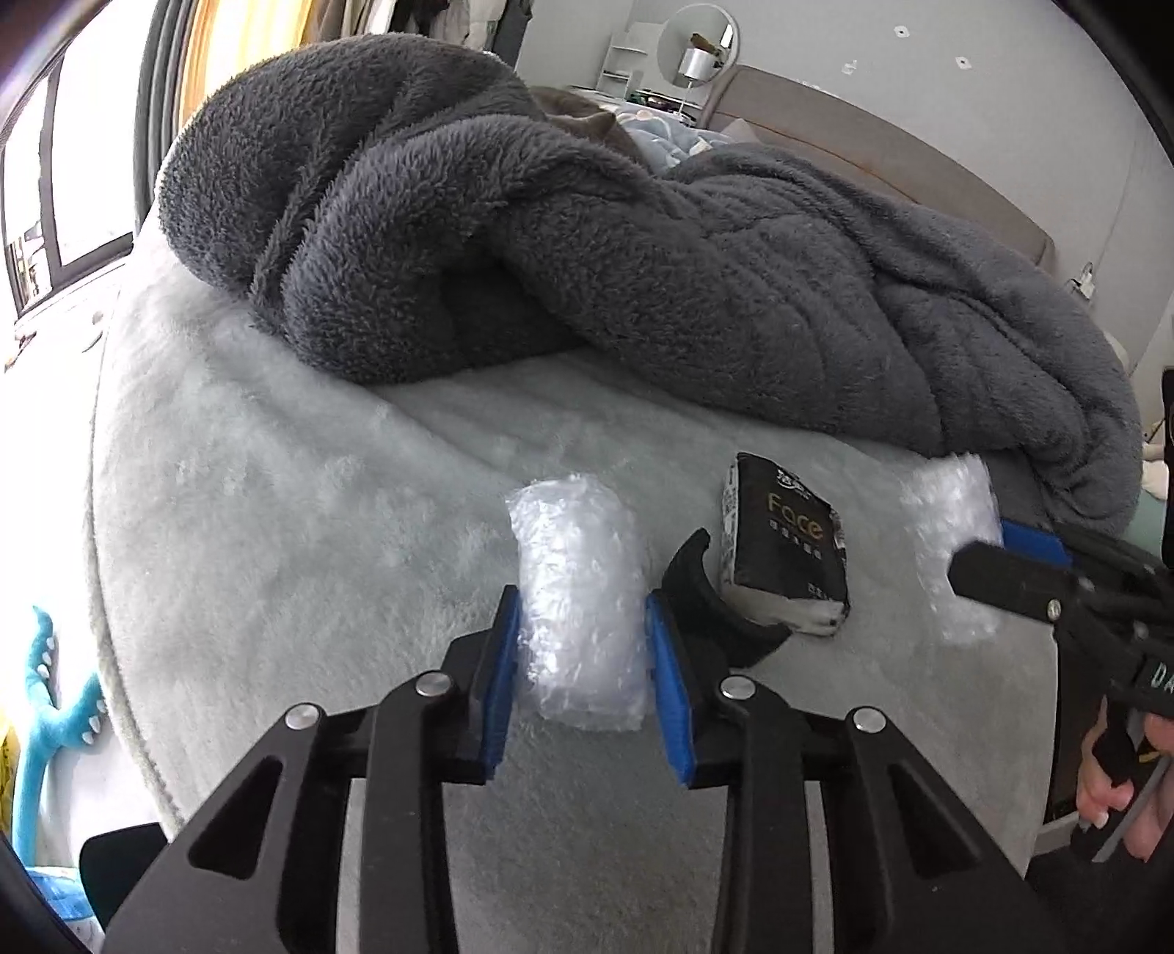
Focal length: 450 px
> What's the depth of the bubble wrap at (580,544) in this frame?
11.3 cm
> Any idea how wide the bubble wrap at (580,544) is?
3.0 cm
